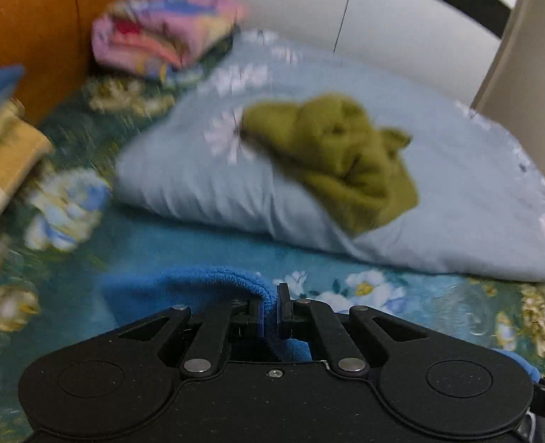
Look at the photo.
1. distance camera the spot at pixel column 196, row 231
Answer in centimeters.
About 34.8 centimeters.
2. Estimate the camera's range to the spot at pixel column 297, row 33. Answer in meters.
About 1.228 meters.
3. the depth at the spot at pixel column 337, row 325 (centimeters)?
The spot at pixel column 337, row 325 sits about 8.2 centimeters away.
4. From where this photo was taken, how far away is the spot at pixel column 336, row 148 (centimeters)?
31.2 centimeters, roughly.
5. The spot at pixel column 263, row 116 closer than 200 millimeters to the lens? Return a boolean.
false
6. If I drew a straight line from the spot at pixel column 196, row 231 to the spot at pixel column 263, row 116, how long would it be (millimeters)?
It's about 188 millimeters.
